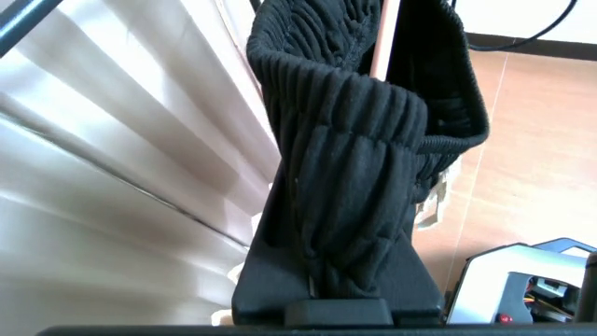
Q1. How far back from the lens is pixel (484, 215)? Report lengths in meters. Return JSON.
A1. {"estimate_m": 1.20}

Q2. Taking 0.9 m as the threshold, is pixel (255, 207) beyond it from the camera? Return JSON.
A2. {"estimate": true}

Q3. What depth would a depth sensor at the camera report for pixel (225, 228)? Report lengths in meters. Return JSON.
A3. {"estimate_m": 1.13}

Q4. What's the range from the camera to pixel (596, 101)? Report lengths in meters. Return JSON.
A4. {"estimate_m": 1.28}

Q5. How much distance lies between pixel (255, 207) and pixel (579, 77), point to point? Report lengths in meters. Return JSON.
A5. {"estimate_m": 1.55}

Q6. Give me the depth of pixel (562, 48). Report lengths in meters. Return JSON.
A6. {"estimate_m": 1.38}

